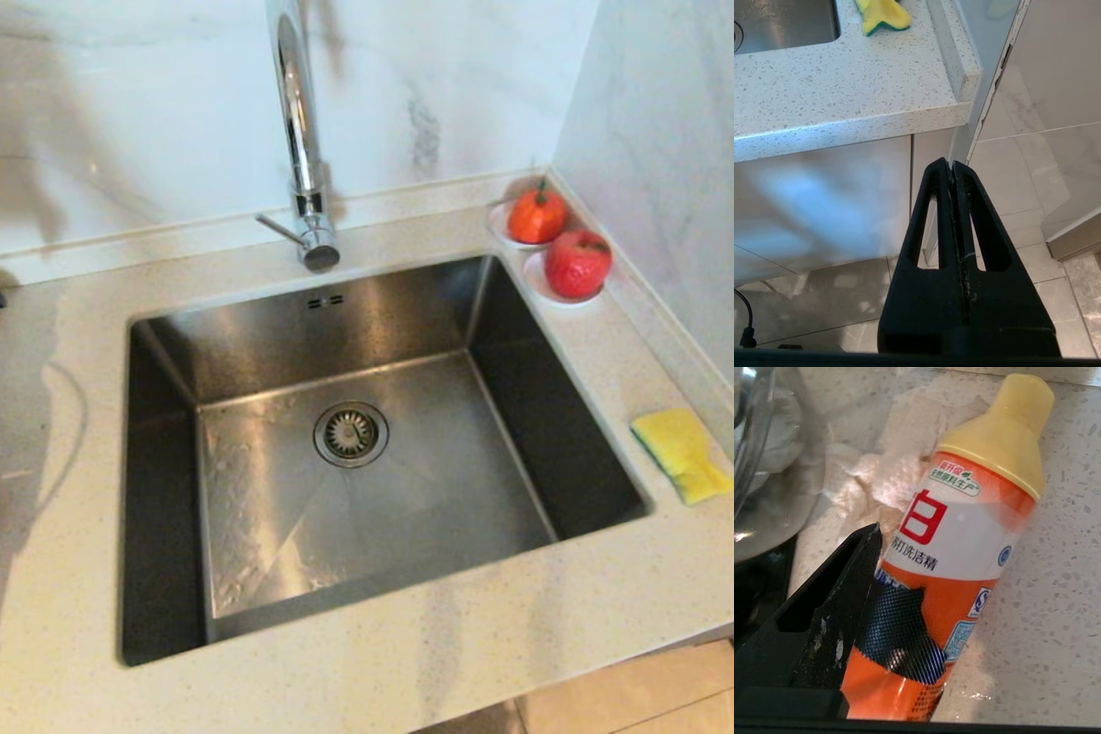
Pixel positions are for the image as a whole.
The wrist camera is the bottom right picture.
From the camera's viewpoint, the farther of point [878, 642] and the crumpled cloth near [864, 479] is the crumpled cloth near [864, 479].
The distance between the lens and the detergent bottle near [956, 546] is 13.7 centimeters.
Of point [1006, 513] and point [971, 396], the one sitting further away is point [971, 396].
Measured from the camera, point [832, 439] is 21.1 centimeters away.
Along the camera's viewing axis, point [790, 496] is 19.7 centimeters out.
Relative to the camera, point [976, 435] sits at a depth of 14.2 centimeters.
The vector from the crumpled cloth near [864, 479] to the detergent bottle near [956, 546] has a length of 8.8 centimeters.
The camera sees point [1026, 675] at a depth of 18.3 centimeters.
